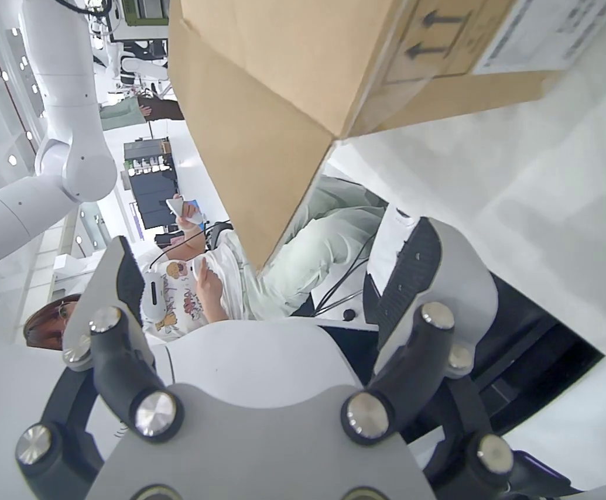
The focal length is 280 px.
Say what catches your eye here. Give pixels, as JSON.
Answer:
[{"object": "box", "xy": [290, 11]}]

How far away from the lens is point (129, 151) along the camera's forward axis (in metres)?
5.248

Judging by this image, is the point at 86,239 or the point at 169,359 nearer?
the point at 169,359

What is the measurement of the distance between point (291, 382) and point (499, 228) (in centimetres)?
23.2

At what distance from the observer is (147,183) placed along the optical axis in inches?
209.02

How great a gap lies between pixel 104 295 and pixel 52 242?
774.8 cm

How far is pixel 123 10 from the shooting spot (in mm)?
1205

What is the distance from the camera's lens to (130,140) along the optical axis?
5.376 metres

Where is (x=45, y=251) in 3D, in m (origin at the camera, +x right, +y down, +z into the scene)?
(-5.706, 0.078, 5.518)

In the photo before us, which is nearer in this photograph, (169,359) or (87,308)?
(87,308)

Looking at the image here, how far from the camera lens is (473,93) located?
5.01 inches

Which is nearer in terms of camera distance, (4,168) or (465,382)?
(465,382)

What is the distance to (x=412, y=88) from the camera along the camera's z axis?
0.104 metres

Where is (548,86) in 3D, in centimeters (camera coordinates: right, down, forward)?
(15.3, -10.0, 16.4)

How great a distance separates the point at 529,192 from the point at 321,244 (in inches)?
22.48

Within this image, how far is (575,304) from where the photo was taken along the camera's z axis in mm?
199

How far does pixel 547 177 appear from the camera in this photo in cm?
18.8

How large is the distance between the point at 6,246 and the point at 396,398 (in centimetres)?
54.3
